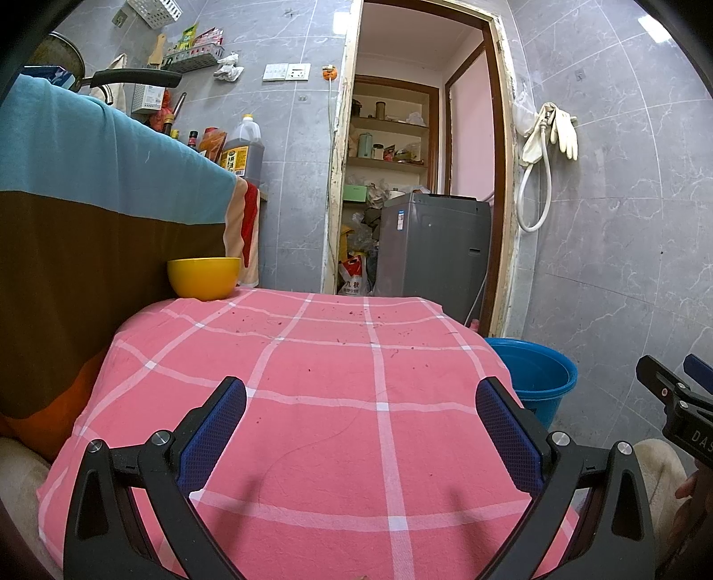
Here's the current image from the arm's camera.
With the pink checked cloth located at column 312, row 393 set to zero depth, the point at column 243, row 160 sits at 44 centimetres.
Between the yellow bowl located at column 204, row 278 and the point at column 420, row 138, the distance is 235 centimetres.
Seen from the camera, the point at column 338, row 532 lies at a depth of 9 centimetres.
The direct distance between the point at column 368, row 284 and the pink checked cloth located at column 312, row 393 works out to 172 centimetres.
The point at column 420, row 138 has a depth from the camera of 208 centimetres.
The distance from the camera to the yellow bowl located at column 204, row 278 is 37 centimetres.
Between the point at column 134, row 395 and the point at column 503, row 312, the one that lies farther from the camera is the point at column 503, row 312.
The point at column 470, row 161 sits 156 centimetres from the camera.
